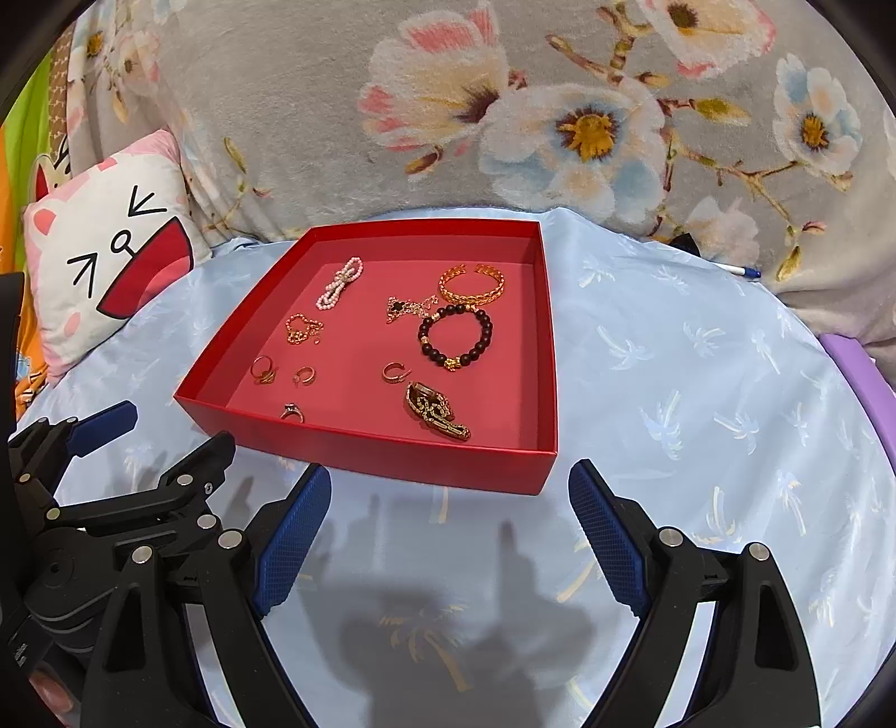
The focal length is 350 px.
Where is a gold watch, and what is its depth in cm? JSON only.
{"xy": [437, 412], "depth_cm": 21.1}
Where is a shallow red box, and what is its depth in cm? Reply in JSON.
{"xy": [359, 448], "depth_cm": 16.9}
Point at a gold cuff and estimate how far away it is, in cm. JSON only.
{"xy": [472, 286], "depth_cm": 31.0}
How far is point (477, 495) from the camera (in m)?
0.183
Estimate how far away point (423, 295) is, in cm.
30.7
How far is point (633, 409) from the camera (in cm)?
21.6
